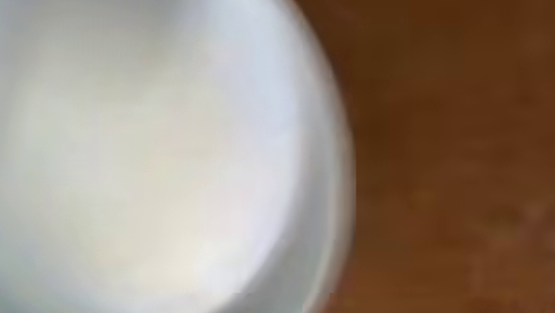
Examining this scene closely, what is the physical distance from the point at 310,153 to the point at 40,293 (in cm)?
12.9

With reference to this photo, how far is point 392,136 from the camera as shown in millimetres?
172

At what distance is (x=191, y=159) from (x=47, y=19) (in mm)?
67

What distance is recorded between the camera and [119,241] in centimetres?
20.3

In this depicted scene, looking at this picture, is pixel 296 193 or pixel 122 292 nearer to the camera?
pixel 296 193

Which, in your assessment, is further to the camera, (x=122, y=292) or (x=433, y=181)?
(x=122, y=292)

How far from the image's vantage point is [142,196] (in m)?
0.194

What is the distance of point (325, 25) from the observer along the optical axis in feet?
0.550

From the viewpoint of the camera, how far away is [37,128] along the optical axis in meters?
0.194

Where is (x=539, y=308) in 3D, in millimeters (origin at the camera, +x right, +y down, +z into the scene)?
(83, 48, 176)

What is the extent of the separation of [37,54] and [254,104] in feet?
0.259

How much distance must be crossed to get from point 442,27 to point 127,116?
4.11 inches

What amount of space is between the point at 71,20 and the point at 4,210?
3.32 inches

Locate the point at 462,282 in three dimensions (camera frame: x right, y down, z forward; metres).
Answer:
(0.060, 0.041, 0.180)

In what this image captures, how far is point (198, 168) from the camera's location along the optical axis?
0.604ft

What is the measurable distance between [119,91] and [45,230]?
69mm

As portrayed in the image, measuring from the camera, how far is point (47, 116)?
7.52 inches

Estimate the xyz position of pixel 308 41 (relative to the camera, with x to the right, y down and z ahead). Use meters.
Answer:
(0.009, -0.036, 0.170)

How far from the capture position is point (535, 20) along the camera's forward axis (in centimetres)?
15.3

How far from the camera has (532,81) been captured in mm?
158
